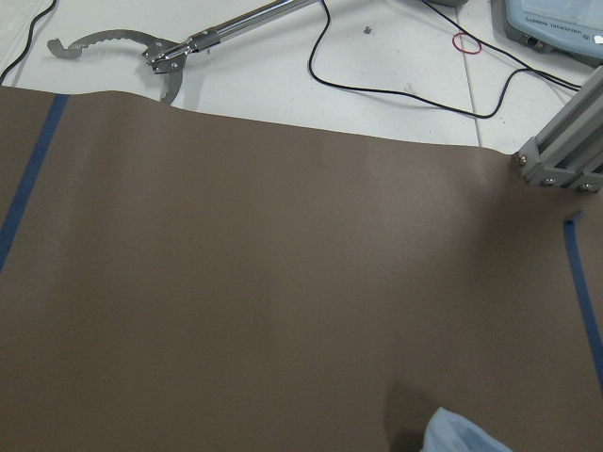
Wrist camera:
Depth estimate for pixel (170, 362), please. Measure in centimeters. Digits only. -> 25.7
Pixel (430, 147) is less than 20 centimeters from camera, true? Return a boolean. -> False
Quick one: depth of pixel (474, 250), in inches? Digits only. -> 12.7
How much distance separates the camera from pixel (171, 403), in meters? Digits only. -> 0.247
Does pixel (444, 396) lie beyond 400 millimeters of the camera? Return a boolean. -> False
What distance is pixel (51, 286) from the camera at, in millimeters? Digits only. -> 267
